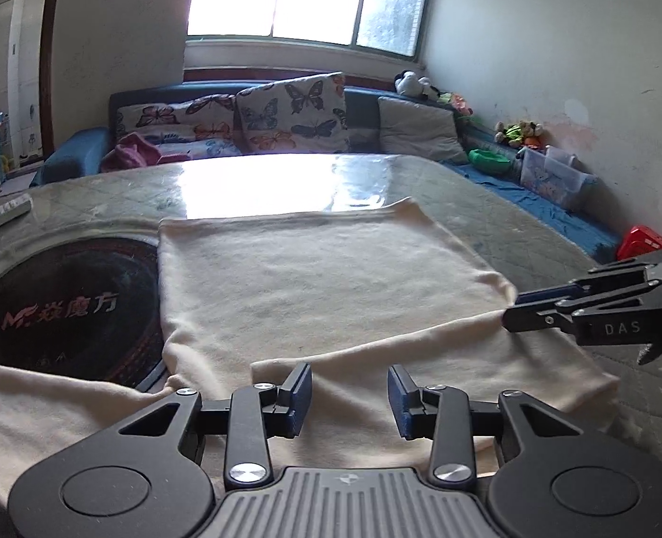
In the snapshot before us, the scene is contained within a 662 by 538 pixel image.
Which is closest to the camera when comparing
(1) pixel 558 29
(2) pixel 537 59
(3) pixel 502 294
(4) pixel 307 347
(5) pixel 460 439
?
(5) pixel 460 439

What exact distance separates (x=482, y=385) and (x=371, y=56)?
3.02 metres

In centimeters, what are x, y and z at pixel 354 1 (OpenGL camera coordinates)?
(15.5, 227.4, -231.7)

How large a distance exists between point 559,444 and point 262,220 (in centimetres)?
33.1

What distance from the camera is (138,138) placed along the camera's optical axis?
1.28 metres

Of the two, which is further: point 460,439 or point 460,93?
point 460,93

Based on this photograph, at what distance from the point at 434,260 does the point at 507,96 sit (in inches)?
96.16

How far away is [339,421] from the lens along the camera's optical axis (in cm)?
16.5

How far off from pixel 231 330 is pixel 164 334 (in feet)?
0.15

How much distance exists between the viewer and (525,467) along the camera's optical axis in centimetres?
5.2

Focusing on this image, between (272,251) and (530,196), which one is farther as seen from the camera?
(530,196)

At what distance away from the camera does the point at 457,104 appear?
2297mm

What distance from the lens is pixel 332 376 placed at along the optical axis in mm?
180

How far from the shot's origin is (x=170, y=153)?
1337mm

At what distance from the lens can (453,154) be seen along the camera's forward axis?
6.665ft

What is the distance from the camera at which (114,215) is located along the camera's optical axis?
33.8 cm

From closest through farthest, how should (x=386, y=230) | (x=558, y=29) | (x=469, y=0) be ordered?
1. (x=386, y=230)
2. (x=558, y=29)
3. (x=469, y=0)

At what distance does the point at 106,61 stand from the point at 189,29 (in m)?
0.95

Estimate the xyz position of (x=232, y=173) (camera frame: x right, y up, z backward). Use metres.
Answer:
(-0.139, 0.135, -0.467)

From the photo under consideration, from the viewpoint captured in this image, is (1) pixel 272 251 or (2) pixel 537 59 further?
(2) pixel 537 59

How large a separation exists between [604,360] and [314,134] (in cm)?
179.2

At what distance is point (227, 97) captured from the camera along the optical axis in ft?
5.21

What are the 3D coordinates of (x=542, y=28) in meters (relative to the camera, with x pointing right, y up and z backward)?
(1.385, 1.665, -1.613)
